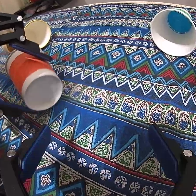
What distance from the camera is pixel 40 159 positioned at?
88 mm

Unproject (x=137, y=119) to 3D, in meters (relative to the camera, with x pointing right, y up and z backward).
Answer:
(0.044, -0.024, -0.142)

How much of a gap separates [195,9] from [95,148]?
441 millimetres

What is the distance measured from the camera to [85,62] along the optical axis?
0.723 feet

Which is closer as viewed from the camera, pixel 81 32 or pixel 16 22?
pixel 16 22

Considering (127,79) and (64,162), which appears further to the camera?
(127,79)

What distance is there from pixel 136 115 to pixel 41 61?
0.132 meters

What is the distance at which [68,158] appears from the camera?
0.443ft

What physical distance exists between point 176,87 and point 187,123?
4.8 cm

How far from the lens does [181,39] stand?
19.2 centimetres

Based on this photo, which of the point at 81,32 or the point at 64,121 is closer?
the point at 64,121

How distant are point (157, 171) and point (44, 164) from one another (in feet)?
0.402

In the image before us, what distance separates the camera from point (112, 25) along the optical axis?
0.281 metres

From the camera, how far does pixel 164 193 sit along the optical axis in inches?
3.49

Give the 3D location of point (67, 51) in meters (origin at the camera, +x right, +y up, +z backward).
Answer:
(-0.063, 0.095, -0.258)

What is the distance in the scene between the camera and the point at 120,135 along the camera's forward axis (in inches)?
5.38

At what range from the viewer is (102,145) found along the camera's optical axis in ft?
0.445
